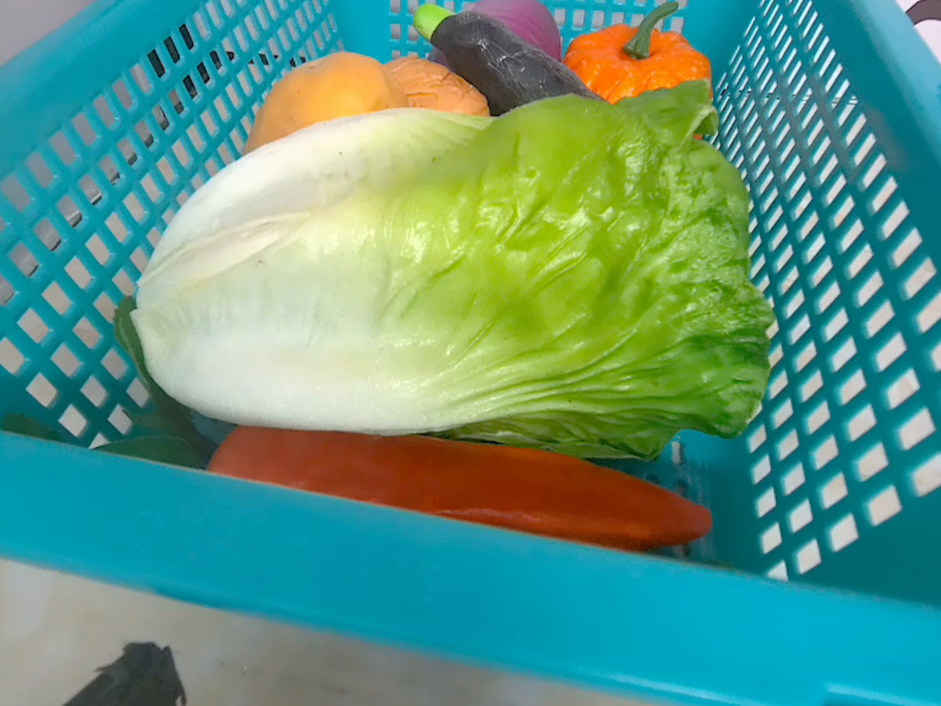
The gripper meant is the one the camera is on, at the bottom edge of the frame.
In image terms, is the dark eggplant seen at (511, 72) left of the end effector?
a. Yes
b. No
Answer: b
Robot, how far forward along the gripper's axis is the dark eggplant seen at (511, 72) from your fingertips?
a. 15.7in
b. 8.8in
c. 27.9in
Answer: b
